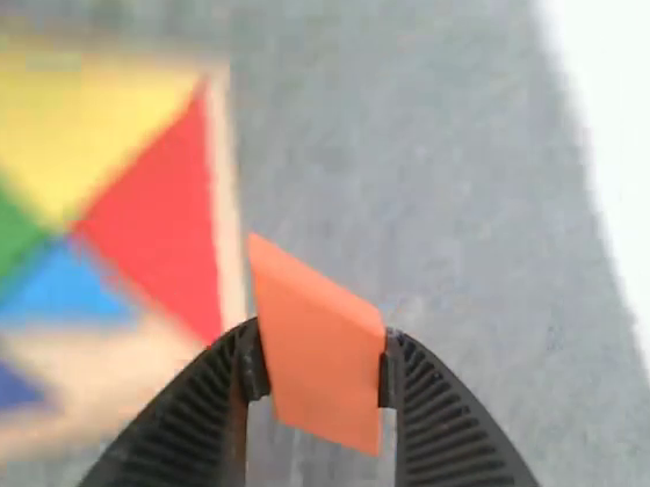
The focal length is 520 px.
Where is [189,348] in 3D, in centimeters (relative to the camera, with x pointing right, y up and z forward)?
(-4.9, -3.8, 19.2)

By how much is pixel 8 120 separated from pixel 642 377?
0.402 meters

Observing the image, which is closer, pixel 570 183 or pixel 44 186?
pixel 44 186

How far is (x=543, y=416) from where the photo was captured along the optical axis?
0.972 ft

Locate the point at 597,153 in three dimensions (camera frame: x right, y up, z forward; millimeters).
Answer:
(183, 60, 345)

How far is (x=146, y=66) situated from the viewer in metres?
0.194

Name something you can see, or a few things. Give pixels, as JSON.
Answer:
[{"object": "orange parallelogram", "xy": [317, 362]}]

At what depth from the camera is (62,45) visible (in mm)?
182

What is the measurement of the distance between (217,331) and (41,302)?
0.184 ft

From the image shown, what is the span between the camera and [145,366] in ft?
0.601

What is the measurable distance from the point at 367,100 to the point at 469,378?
0.498 feet

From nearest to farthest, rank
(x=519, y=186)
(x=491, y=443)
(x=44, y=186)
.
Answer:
(x=491, y=443)
(x=44, y=186)
(x=519, y=186)

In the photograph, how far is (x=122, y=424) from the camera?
17.0 cm

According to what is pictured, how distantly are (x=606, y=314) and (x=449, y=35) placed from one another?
21.4 centimetres

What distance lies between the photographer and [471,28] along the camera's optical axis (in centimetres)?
31.8

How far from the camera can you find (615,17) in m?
0.313

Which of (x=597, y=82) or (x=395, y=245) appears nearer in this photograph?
(x=395, y=245)

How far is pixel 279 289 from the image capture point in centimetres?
11.6
